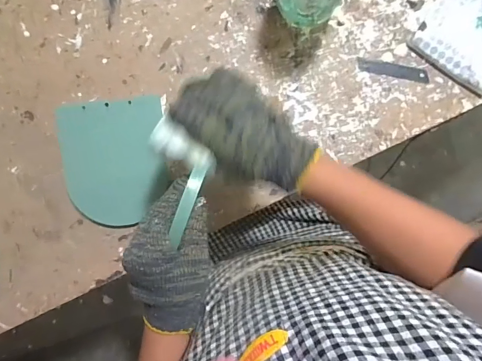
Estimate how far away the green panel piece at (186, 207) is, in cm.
33.1
